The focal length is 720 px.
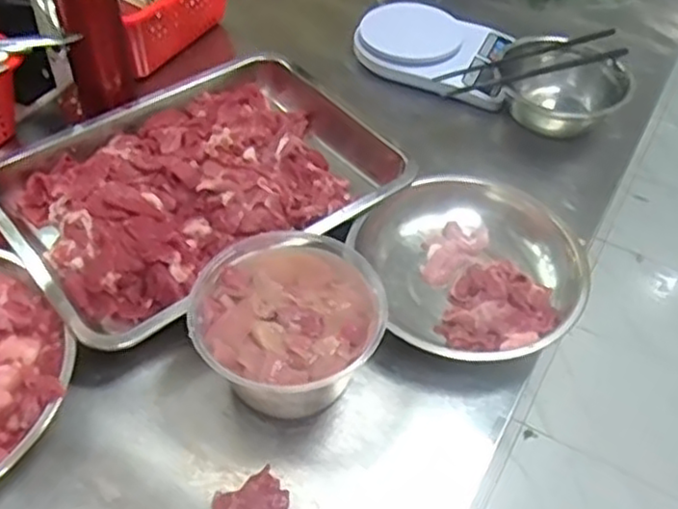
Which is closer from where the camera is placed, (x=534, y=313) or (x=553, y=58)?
(x=534, y=313)

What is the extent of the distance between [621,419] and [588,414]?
6.6 centimetres

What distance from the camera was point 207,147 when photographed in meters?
0.689

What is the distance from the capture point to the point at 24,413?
0.519m

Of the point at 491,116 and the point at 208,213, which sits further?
the point at 491,116

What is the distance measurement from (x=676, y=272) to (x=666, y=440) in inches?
20.63

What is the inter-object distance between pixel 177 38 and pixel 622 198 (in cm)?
140.7

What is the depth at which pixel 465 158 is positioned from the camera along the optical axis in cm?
77.1

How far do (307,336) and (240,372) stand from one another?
0.054 meters

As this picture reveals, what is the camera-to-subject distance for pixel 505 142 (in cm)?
80.4

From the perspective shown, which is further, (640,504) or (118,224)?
(640,504)

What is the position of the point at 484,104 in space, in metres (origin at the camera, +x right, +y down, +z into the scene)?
(0.167, -0.171, 0.823)

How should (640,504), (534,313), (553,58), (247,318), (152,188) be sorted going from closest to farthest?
(247,318) < (534,313) < (152,188) < (553,58) < (640,504)

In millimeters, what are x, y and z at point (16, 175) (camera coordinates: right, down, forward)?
(-303, -74, 679)

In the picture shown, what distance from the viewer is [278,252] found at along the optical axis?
22.68 inches

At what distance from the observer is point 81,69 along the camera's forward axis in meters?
0.723

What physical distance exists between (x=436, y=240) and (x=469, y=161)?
5.01 inches

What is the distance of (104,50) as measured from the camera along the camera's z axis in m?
0.715

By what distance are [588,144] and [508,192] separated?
0.659ft

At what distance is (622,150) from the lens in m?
0.809

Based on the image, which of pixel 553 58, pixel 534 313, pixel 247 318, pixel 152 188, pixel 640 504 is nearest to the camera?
pixel 247 318

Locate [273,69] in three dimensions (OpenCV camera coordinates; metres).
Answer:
(-0.072, -0.203, 0.794)

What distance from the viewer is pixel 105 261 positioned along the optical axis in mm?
596
